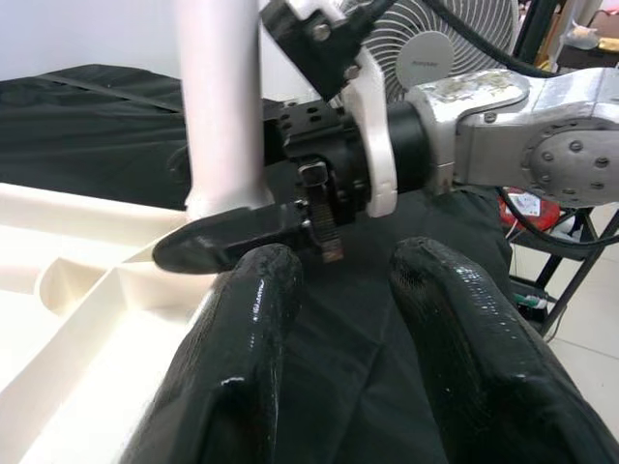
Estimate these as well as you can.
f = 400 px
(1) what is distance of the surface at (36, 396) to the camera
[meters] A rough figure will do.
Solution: 0.15 m
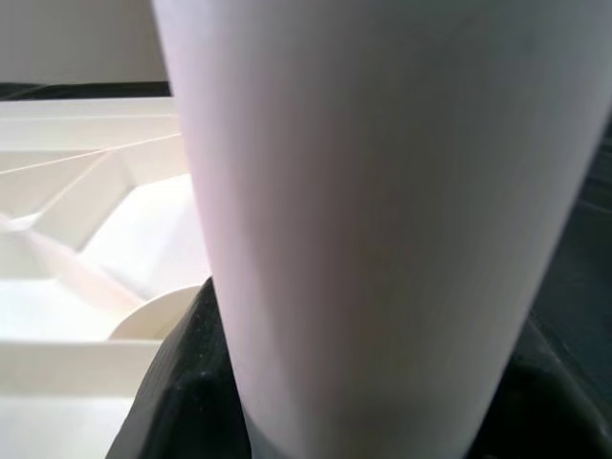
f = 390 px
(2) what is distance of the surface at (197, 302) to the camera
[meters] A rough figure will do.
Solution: 0.07 m
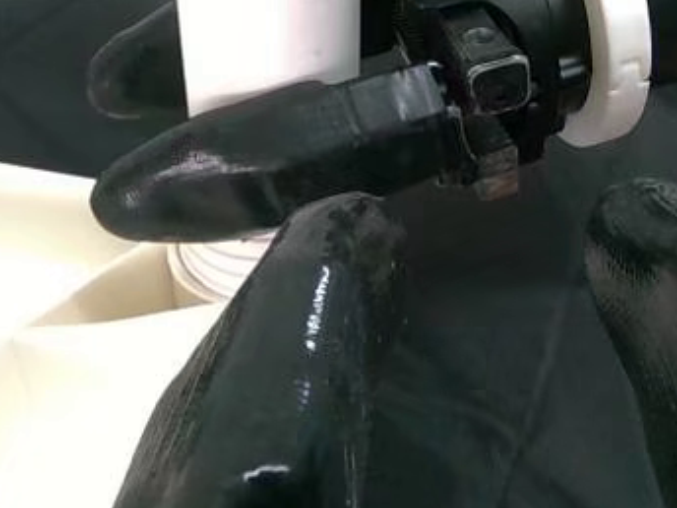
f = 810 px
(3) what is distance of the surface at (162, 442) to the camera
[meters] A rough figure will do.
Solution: 0.07 m
